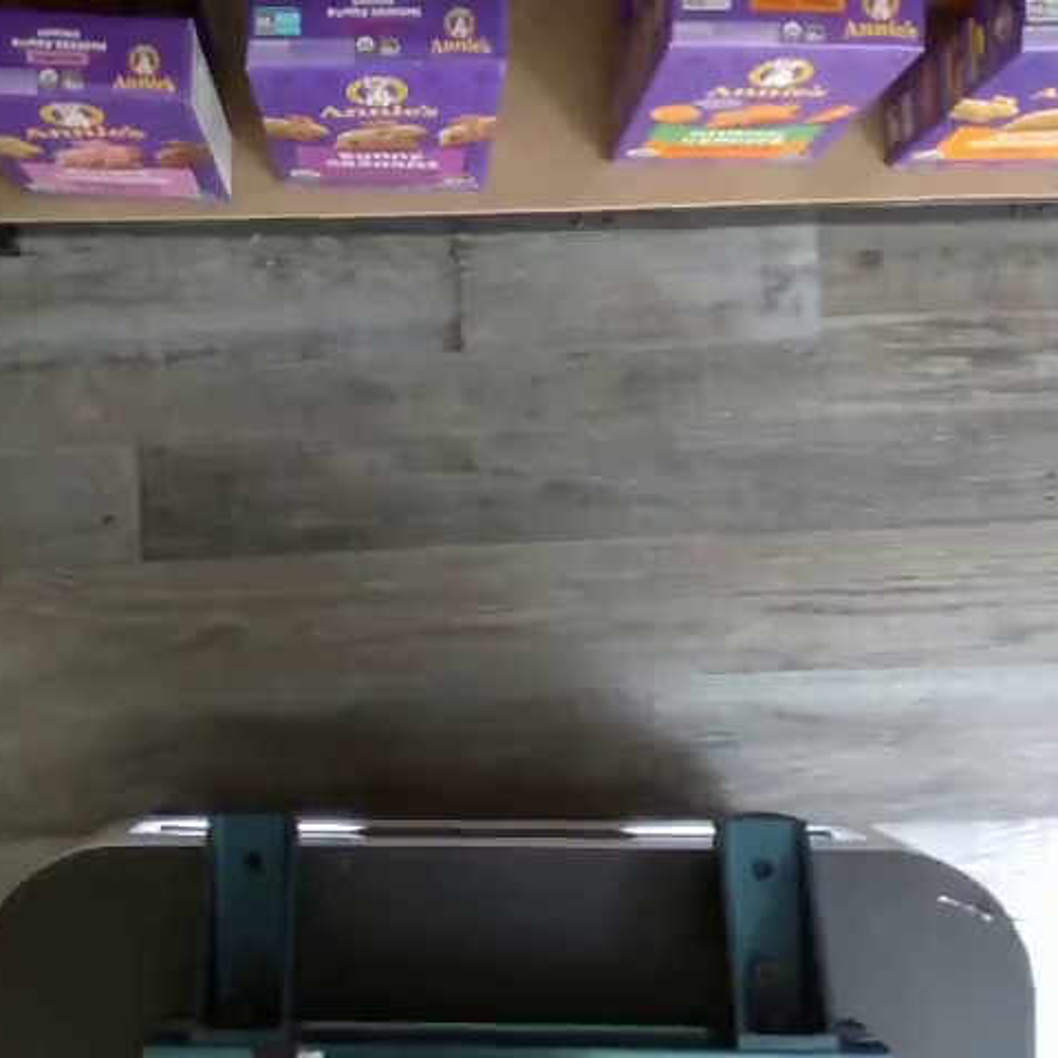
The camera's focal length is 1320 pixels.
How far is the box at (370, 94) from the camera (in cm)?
73.8
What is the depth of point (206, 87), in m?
0.77
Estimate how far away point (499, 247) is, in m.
0.98
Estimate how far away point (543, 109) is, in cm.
91.6
